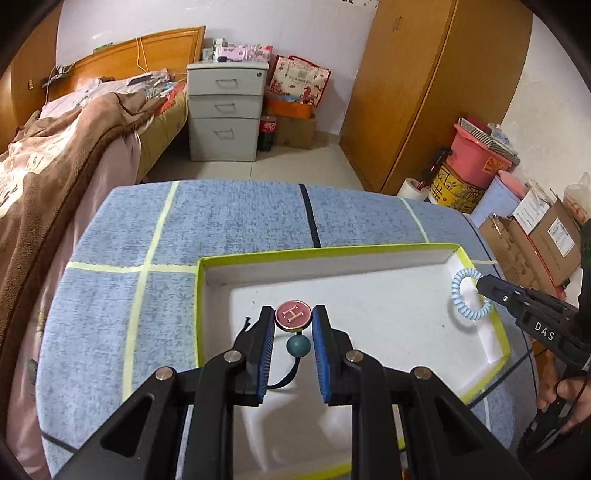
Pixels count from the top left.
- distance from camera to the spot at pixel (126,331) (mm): 131
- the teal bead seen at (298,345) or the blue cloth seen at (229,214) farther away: blue cloth
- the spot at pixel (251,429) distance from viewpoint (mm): 111
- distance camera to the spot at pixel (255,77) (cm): 82.5
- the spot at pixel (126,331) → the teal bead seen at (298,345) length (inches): 5.1
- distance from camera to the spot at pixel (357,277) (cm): 20.2
